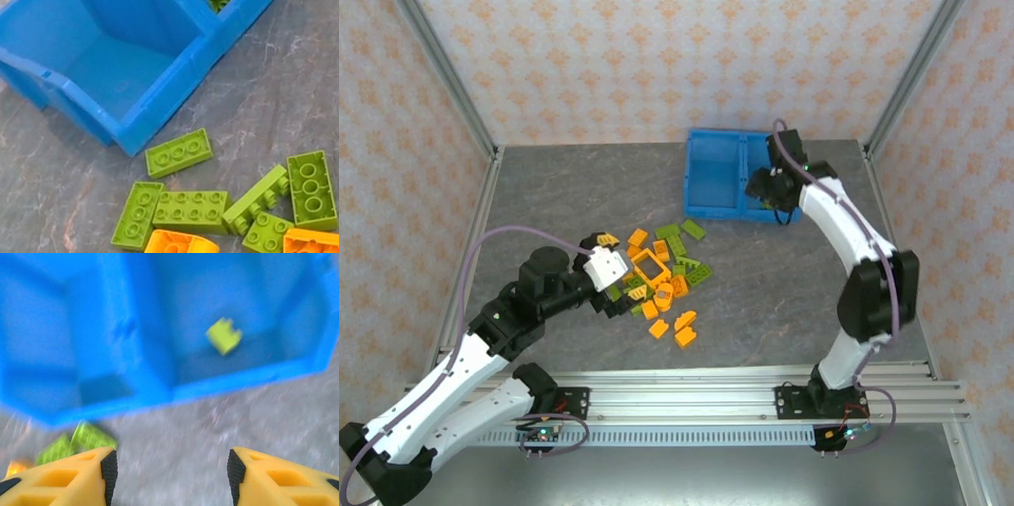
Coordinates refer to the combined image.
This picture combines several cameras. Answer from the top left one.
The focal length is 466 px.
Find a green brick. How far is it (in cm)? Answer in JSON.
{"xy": [179, 153], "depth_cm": 45.3}
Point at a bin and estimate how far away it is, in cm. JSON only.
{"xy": [147, 94], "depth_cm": 44.9}
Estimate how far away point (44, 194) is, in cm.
48.6
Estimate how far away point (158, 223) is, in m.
0.398
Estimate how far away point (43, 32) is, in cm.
57.8
